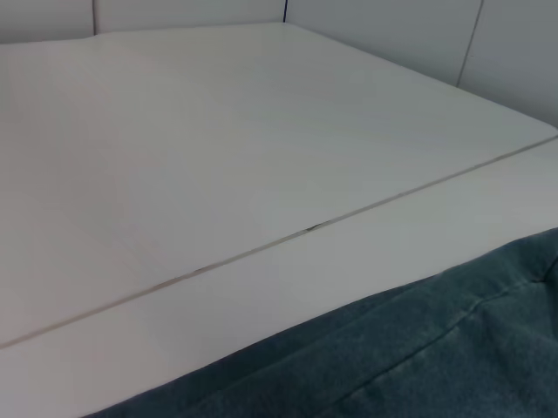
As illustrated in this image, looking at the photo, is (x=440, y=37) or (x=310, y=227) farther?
(x=440, y=37)

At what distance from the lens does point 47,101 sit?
609mm

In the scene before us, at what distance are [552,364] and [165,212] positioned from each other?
29.6 centimetres

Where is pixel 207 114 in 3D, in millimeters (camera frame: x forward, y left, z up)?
(629, 78, 116)

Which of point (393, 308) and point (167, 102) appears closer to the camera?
point (393, 308)

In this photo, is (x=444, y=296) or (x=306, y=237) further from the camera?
(x=306, y=237)

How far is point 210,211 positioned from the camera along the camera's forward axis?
0.447 m

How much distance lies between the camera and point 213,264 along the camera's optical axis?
0.386m

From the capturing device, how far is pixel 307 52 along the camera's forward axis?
90.4cm

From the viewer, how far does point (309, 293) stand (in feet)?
1.211

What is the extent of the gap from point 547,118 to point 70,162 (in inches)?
24.89

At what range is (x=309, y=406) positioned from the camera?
28.3 cm

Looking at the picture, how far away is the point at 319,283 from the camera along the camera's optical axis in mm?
380

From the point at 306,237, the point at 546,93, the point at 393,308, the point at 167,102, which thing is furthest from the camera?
the point at 546,93

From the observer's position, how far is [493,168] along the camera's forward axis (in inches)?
22.93

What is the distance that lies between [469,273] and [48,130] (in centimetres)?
42.3

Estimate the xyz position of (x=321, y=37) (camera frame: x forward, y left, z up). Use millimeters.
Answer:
(998, -89, 328)

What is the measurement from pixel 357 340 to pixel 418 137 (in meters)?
0.373

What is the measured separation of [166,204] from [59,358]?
0.175 meters

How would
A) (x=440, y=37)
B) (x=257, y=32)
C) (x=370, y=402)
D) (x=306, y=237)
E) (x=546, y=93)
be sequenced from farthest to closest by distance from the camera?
1. (x=257, y=32)
2. (x=440, y=37)
3. (x=546, y=93)
4. (x=306, y=237)
5. (x=370, y=402)

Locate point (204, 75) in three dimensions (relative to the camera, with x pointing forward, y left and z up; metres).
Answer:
(0.746, 0.096, 0.192)

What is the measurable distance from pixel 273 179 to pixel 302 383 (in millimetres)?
247

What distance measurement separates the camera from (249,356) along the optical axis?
0.310 meters
